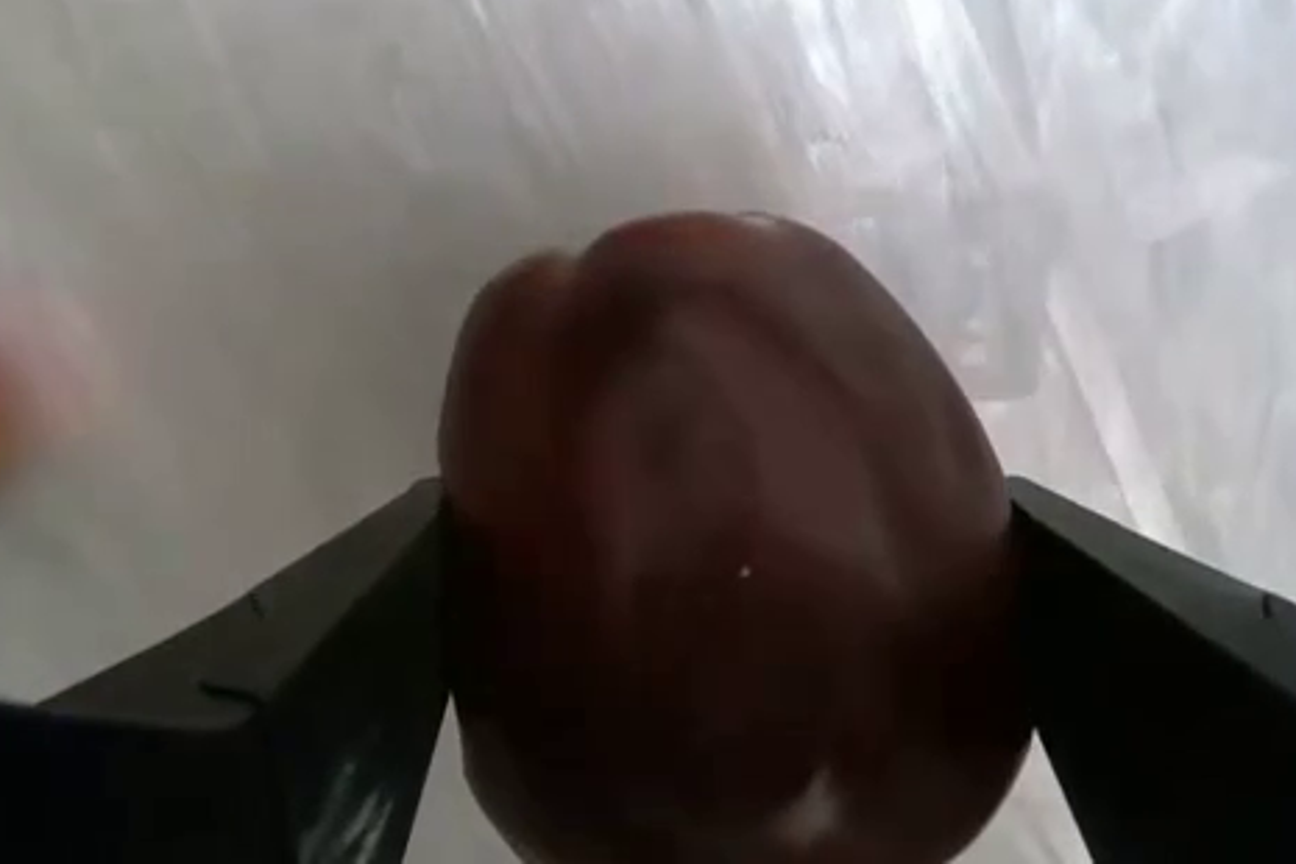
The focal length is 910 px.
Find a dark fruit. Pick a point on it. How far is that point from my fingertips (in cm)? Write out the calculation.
Where the fingertips would meet: at (731, 526), depth ≈ 10.9 cm
Dark fruit: at (737, 687), depth ≈ 8.1 cm
Ahead = object depth − fingertip depth = 8.1 − 10.9 = -2.8 cm
Right of the fingertips ≈ -0.2 cm
Down from the fingertips ≈ 1.0 cm
Total distance = √(ahead² + right² + down²) = √((-2.8)² + (-0.2)² + 1.0²) = 3.0 cm
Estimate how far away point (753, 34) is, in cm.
12.7
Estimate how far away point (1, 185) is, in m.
0.132
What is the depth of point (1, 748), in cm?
4.0
